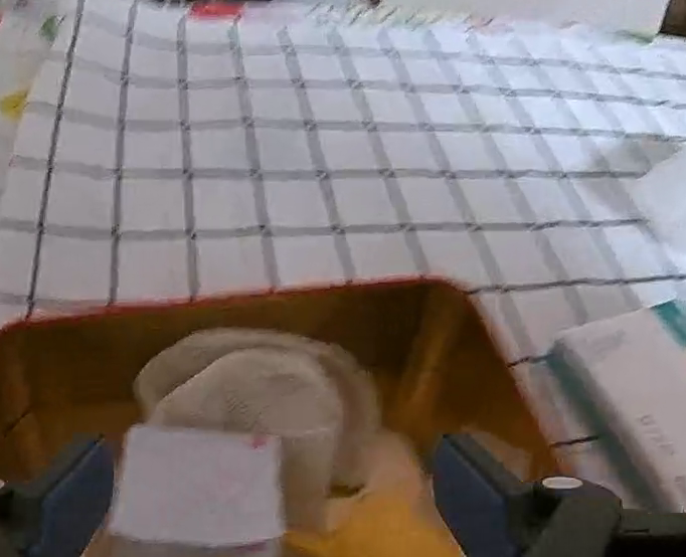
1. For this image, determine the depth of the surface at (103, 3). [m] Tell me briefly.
The estimated depth of the surface at (103, 3) from the camera is 0.486 metres.
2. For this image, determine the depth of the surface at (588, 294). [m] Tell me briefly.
The estimated depth of the surface at (588, 294) from the camera is 0.389 metres.
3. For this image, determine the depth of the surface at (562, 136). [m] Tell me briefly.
The estimated depth of the surface at (562, 136) from the camera is 0.497 metres.
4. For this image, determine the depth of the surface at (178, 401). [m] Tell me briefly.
The estimated depth of the surface at (178, 401) from the camera is 0.246 metres.
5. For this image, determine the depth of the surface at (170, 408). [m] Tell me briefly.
The estimated depth of the surface at (170, 408) from the camera is 0.245 metres.
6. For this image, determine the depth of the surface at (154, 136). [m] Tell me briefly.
The estimated depth of the surface at (154, 136) from the camera is 0.430 metres.
